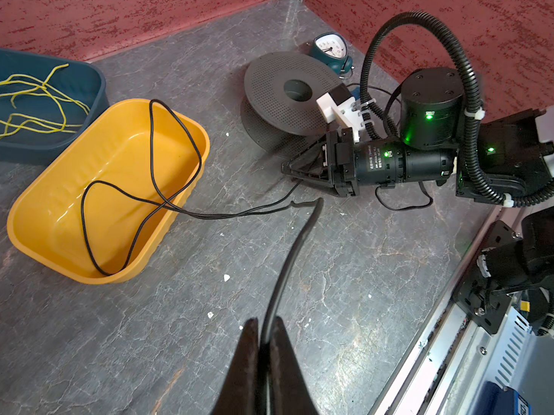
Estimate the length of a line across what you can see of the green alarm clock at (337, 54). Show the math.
Real size ~ 10.1 cm
Edges: (315, 38), (352, 65)
Apparent size = sqrt((352 - 315)**2 + (65 - 38)**2) = 46 px
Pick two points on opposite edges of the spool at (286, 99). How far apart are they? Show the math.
Real size ~ 20.1 cm
Edges: (272, 154), (299, 53)
Apparent size = sqrt((299 - 272)**2 + (154 - 53)**2) = 105 px
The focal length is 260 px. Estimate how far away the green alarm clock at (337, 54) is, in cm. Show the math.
Distance = focal length * real size / apparent size = 260 * 10.1 / 46 = 57.1 cm
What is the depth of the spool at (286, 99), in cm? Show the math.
Distance = focal length * real size / apparent size = 260 * 20.1 / 105 = 49.8 cm
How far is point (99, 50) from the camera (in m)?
0.530
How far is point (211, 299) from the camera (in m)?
0.349
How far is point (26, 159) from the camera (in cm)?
37.3
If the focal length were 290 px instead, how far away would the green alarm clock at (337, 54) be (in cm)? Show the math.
Distance = focal length * real size / apparent size = 290 * 10.1 / 46 = 63.7 cm
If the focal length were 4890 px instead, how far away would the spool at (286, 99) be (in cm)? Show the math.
Distance = focal length * real size / apparent size = 4890 * 20.1 / 105 = 936.1 cm
